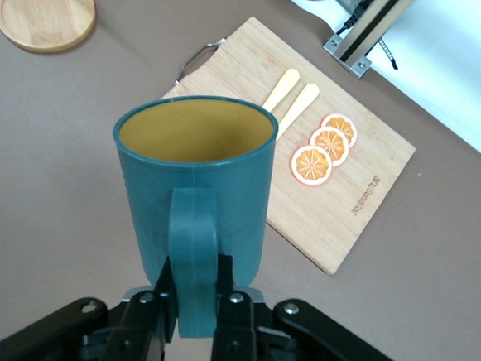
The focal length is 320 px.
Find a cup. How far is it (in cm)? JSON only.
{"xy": [196, 153], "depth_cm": 19.7}
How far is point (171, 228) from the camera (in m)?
0.12
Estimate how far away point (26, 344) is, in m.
0.09
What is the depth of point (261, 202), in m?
0.17
